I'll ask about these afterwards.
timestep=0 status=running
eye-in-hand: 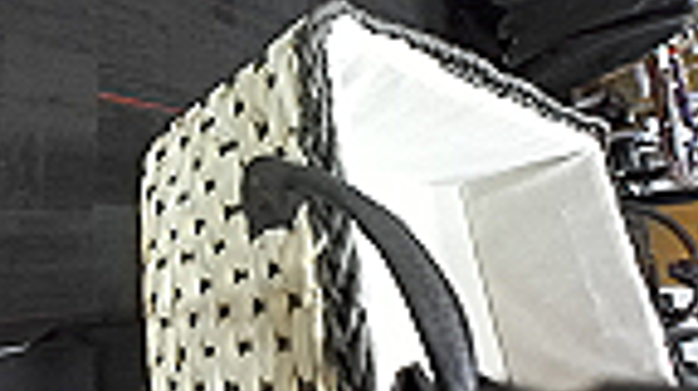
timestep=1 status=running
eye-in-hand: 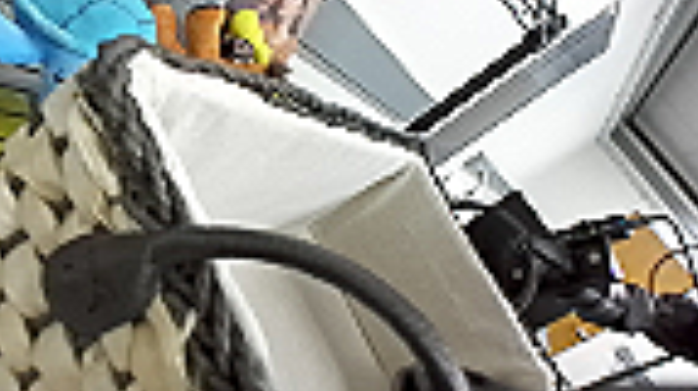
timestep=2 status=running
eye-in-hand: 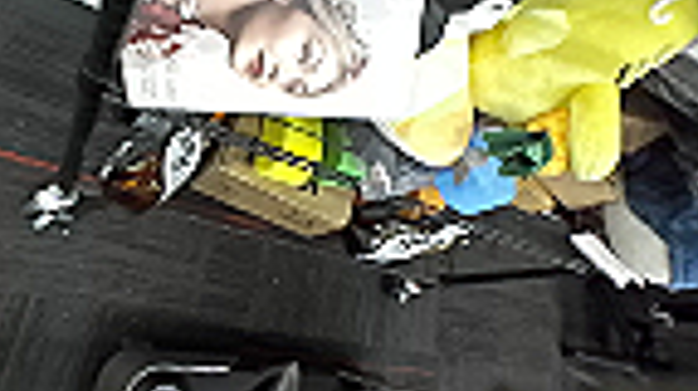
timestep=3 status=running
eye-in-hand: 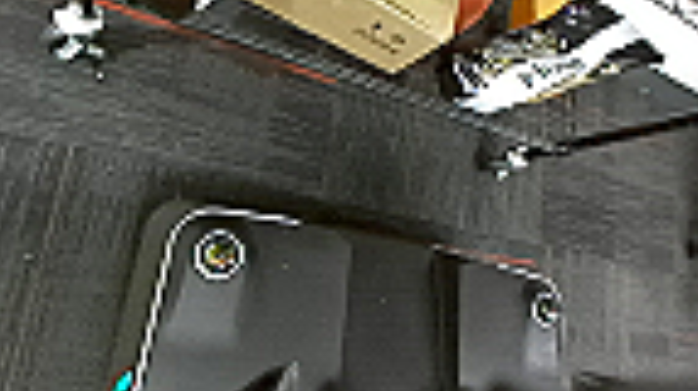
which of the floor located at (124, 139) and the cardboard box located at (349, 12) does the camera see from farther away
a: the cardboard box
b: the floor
b
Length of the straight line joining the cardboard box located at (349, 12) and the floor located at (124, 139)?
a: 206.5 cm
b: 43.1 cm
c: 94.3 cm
b
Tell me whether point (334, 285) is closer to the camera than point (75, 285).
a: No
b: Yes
b
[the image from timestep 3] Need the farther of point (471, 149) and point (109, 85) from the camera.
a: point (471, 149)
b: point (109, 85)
a
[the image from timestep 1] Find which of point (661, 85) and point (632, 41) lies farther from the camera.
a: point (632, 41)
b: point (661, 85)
b
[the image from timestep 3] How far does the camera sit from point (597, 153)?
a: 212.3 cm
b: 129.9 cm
b
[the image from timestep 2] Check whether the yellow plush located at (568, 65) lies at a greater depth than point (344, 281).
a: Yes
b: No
b
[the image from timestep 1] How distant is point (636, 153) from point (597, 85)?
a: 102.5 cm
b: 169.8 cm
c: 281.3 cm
b
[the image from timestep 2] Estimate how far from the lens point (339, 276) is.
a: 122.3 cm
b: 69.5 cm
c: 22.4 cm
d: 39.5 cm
a
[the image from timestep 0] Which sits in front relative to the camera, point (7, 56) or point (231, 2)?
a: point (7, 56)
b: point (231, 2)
a
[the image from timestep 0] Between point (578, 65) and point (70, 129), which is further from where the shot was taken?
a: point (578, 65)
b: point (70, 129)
a
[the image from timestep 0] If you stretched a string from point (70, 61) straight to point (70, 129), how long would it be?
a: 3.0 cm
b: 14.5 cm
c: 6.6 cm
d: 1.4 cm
b
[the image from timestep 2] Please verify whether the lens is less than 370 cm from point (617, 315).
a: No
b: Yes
b
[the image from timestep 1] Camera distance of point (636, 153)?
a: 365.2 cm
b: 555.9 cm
a
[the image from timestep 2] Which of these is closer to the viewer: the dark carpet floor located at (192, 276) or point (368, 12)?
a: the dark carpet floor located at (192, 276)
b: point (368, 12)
b
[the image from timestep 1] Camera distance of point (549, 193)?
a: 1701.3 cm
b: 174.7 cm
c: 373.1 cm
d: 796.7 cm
c
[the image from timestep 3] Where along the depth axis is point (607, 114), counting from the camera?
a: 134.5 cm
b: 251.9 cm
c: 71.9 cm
a
